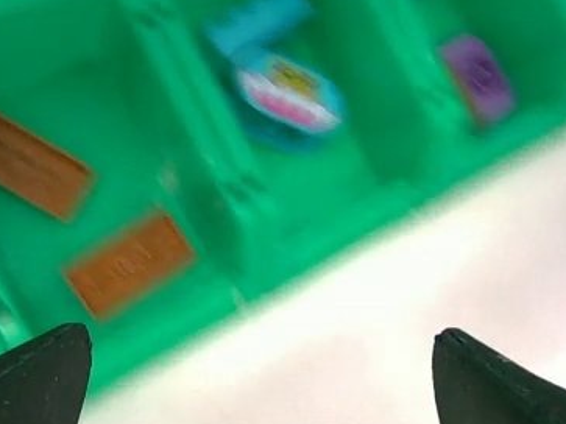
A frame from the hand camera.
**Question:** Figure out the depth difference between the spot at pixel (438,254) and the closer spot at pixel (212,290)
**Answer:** 95 millimeters

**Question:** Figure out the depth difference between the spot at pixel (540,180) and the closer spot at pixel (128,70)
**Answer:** 120 millimeters

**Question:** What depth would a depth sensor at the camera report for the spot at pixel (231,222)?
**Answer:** 280 millimeters

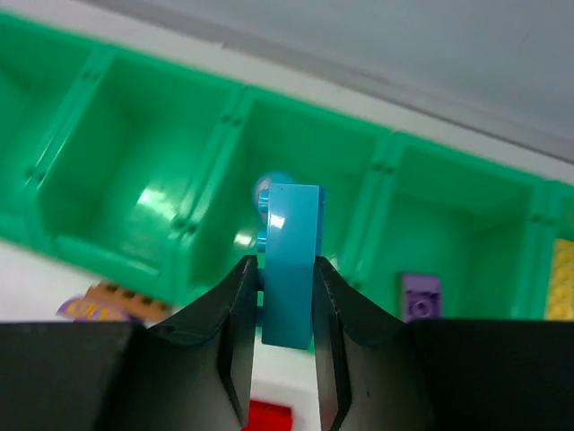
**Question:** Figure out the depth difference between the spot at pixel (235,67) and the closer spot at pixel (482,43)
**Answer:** 75 millimeters

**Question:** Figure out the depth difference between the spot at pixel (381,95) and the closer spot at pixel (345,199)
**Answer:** 50 millimeters

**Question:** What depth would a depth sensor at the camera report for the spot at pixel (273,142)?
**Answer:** 318 millimeters

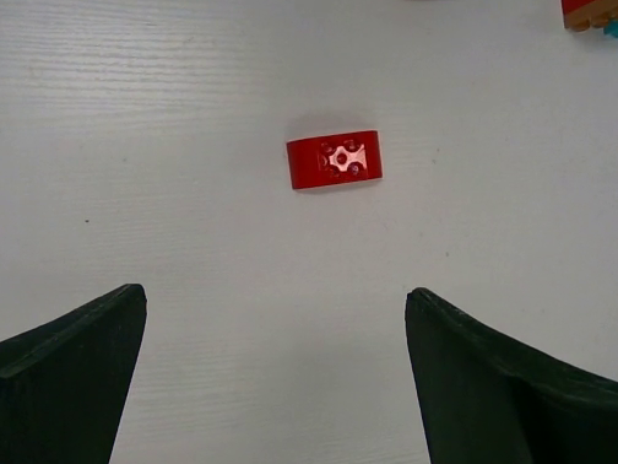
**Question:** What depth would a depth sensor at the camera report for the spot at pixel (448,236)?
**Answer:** 348 millimeters

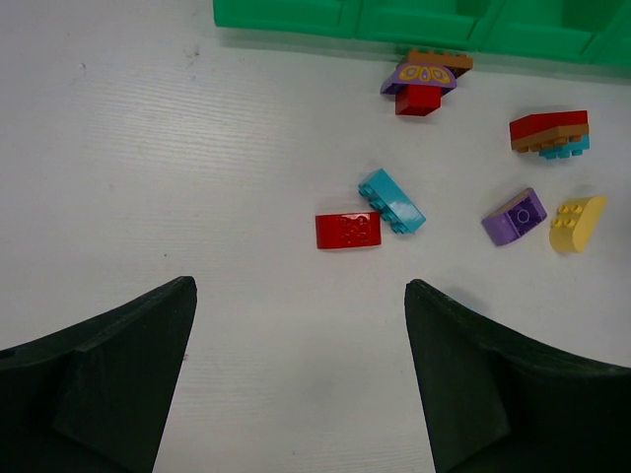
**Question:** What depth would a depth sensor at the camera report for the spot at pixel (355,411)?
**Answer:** 378 millimeters

